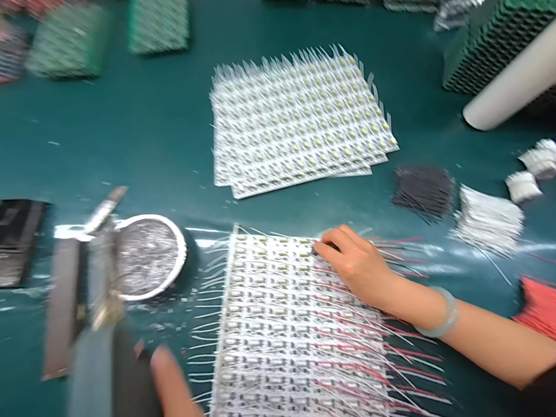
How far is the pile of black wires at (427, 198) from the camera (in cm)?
41.1
